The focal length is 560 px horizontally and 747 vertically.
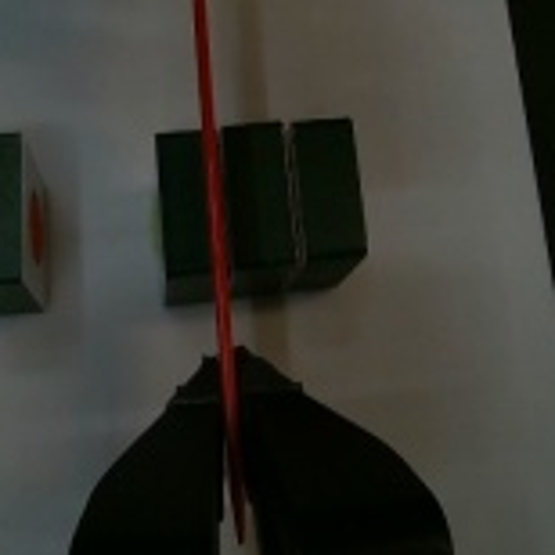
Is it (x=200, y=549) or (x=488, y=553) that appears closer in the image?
(x=200, y=549)

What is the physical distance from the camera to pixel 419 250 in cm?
21.1

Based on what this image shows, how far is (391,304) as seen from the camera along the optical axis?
206 millimetres

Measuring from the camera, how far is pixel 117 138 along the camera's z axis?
0.20 m

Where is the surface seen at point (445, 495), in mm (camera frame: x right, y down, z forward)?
(58, 57, 198)

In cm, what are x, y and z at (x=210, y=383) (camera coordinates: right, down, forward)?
(-1.4, 1.7, 11.6)

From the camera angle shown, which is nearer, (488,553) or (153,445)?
(153,445)

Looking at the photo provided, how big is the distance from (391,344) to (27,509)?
0.430ft

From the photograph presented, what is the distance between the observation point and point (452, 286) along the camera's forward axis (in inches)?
8.31

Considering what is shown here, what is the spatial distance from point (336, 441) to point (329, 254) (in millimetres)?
78

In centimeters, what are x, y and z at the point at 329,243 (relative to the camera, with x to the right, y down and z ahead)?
(1.5, -0.7, 16.6)

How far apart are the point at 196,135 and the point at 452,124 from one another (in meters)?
0.11

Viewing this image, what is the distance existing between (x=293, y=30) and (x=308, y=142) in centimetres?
6.3

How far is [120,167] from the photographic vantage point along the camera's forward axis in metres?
0.20

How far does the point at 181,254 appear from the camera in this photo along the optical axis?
158 millimetres

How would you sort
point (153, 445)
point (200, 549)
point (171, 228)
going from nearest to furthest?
point (200, 549)
point (153, 445)
point (171, 228)

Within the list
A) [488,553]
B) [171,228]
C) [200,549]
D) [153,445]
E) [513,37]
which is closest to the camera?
[200,549]

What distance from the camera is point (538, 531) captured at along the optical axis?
0.20m

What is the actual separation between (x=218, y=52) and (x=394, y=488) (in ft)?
0.53

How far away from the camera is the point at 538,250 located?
0.722ft

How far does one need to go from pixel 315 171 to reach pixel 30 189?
0.283ft

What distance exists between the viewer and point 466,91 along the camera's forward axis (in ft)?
0.74

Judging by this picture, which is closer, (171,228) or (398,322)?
(171,228)
